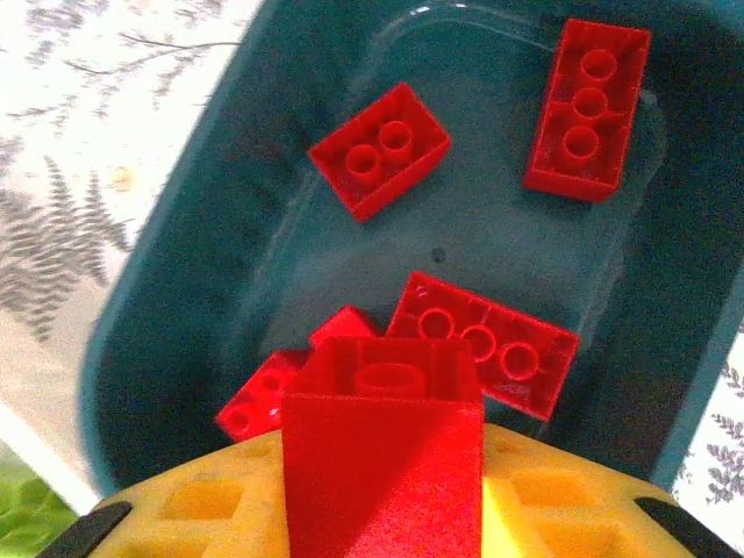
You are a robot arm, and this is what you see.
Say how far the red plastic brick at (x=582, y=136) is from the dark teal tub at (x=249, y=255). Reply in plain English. 14.0 cm
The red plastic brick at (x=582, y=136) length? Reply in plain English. 6.6 cm end to end.
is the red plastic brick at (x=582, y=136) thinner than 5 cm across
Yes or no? Yes.
